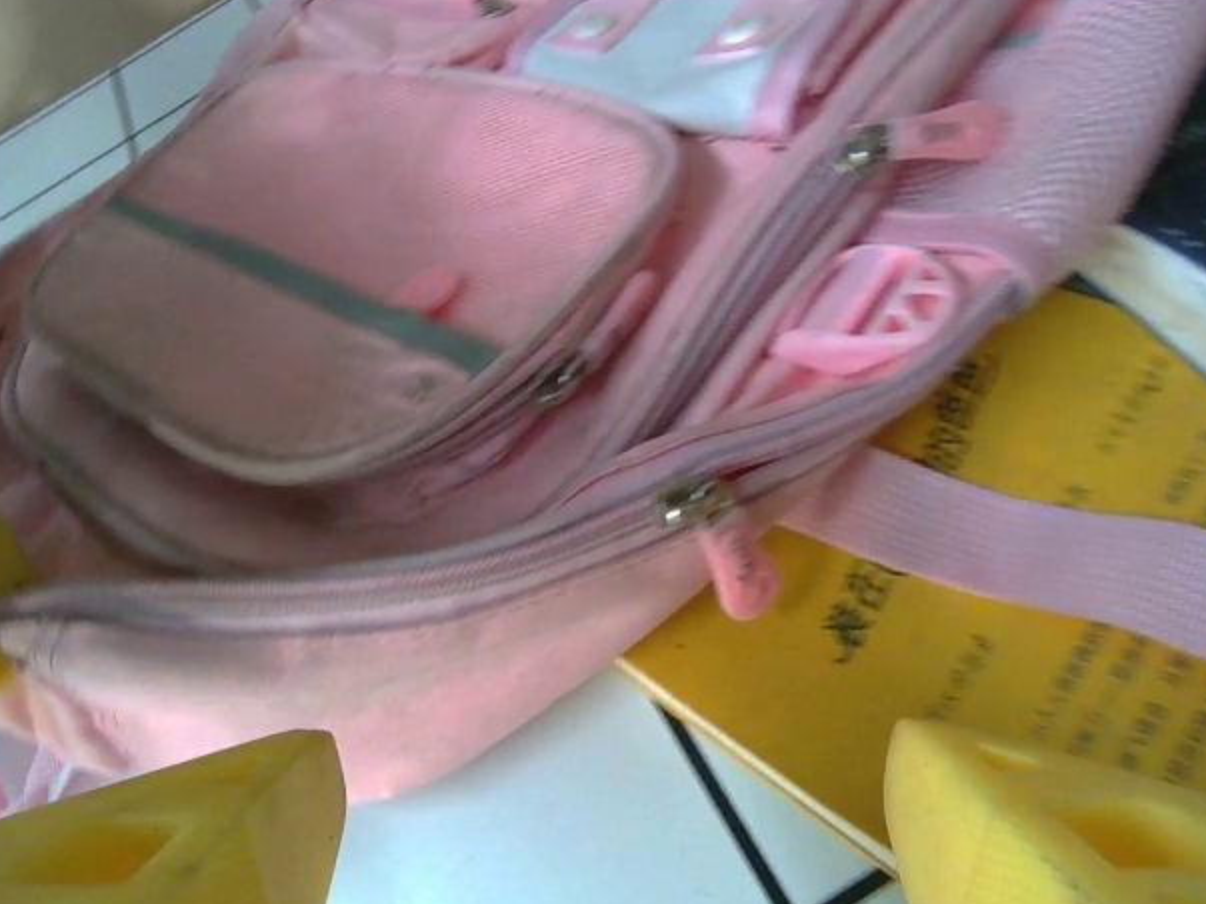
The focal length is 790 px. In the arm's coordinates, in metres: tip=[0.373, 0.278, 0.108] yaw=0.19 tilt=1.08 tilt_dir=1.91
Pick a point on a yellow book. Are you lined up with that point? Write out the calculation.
Yellow book: at (993, 649)
Going straight down, the gripper lands at: (725, 875)
Error right in the image ~ 0.061 m
Error up in the image ~ 0.036 m
Image right, in the arm's axes = (cos(yaw), sin(yaw)) = (cos(0.19), sin(0.19)) = (0.982, 0.189)
Image up, in the arm's axes = (-sin(yaw), cos(yaw)) = (-0.189, 0.982)
Move = error right * image right + error up * image up = 0.061 * (0.982, 0.189) + 0.036 * (-0.189, 0.982) = (0.053, 0.047) m
Goal = tip + move = (0.373, 0.278) + (0.053, 0.047) = (0.426, 0.325) m
Length of the move = sqrt(0.053**2 + 0.047**2) = 0.071 m
Lined up (within 0.02 m)? 0.071 >= 0.02, so no
